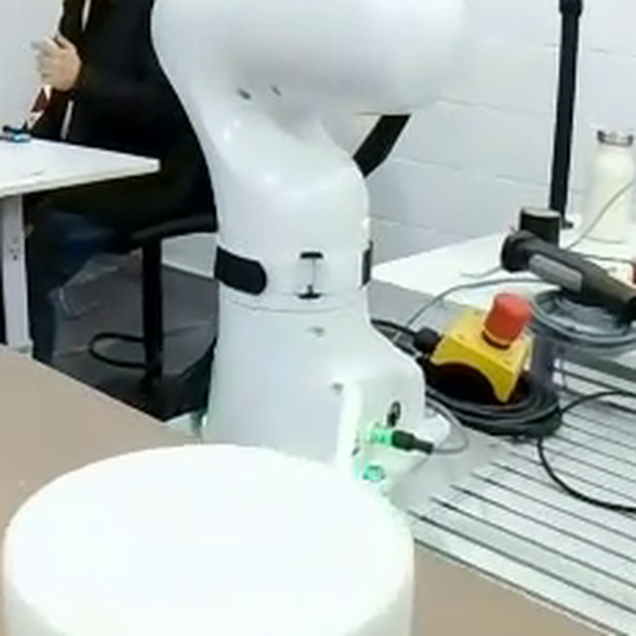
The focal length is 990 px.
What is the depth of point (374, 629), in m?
0.112
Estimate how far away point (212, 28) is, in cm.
64.6
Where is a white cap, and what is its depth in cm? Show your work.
Position in the image: (206, 598)
Edge pixels: (6, 600), (409, 600)
Apparent size = 409 - 6 = 403 px
True size ≈ 4.8 cm
Distance from the camera = focal length × true size / apparent size = 990 × 4.8 / 403 = 11.8 cm
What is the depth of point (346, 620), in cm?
11.0
